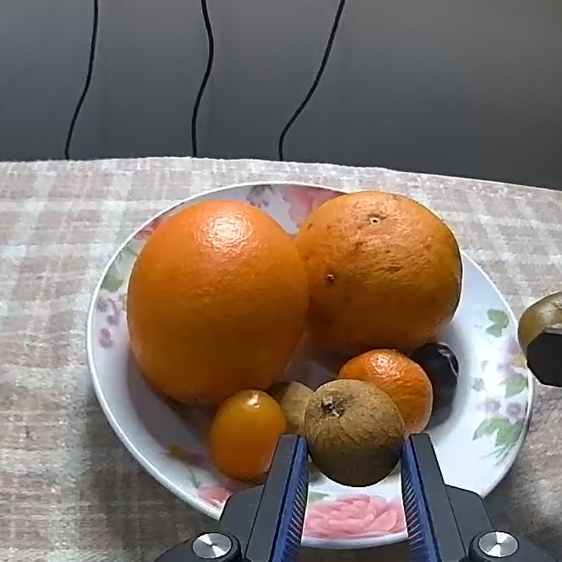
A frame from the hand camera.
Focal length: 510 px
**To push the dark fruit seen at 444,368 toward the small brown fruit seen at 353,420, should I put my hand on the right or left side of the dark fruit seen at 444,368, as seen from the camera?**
Right.

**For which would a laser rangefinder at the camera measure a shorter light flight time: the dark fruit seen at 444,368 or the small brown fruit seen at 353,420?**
The small brown fruit.

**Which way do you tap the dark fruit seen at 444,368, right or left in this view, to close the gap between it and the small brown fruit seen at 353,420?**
Left.

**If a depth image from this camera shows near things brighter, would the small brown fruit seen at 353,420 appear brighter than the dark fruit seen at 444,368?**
Yes.

